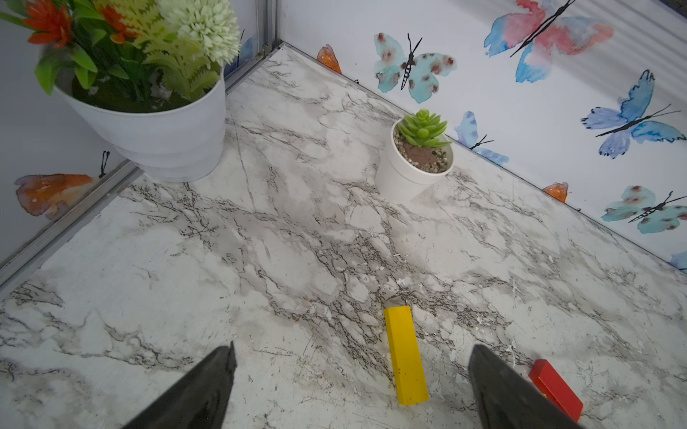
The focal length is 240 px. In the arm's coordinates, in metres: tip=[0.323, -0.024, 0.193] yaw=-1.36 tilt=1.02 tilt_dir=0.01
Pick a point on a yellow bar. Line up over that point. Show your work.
Yellow bar: at (409, 374)
Going straight down, the gripper lands at: (293, 360)
Error right in the picture: about 0.123 m
Error up in the picture: about -0.012 m
Picture right, in the arm's axes = (cos(yaw), sin(yaw)) = (cos(-1.36), sin(-1.36)) = (0.209, -0.978)
Picture up, in the arm's axes = (-sin(yaw), cos(yaw)) = (0.978, 0.209)
Move = error right * picture right + error up * picture up = 0.123 * (0.209, -0.978) + (-0.012) * (0.978, 0.209) = (0.014, -0.123) m
New position = tip + move = (0.323, -0.024) + (0.014, -0.123) = (0.337, -0.147) m
Distance to move = sqrt(0.014^2 + (-0.123)^2) = 0.124 m
Lined up to begin with (within 0.02 m)? 0.124 >= 0.02, so no
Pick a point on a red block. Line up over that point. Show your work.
Red block: at (549, 383)
Going straight down, the gripper lands at: (293, 360)
Error right in the picture: about 0.315 m
Error up in the picture: about -0.024 m
Picture right, in the arm's axes = (cos(yaw), sin(yaw)) = (cos(-1.36), sin(-1.36)) = (0.209, -0.978)
Picture up, in the arm's axes = (-sin(yaw), cos(yaw)) = (0.978, 0.209)
Move = error right * picture right + error up * picture up = 0.315 * (0.209, -0.978) + (-0.024) * (0.978, 0.209) = (0.042, -0.313) m
New position = tip + move = (0.323, -0.024) + (0.042, -0.313) = (0.365, -0.337) m
Distance to move = sqrt(0.042^2 + (-0.313)^2) = 0.316 m
Lined up to begin with (within 0.02 m)? 0.316 >= 0.02, so no
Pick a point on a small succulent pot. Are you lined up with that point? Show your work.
Small succulent pot: at (413, 167)
Going straight down, the gripper lands at: (293, 360)
Error right in the picture: about 0.112 m
Error up in the picture: about 0.189 m
Picture right, in the arm's axes = (cos(yaw), sin(yaw)) = (cos(-1.36), sin(-1.36)) = (0.209, -0.978)
Picture up, in the arm's axes = (-sin(yaw), cos(yaw)) = (0.978, 0.209)
Move = error right * picture right + error up * picture up = 0.112 * (0.209, -0.978) + 0.189 * (0.978, 0.209) = (0.208, -0.070) m
New position = tip + move = (0.323, -0.024) + (0.208, -0.070) = (0.531, -0.094) m
Distance to move = sqrt(0.208^2 + (-0.070)^2) = 0.219 m
Lined up (within 0.02 m)? 0.219 >= 0.02, so no
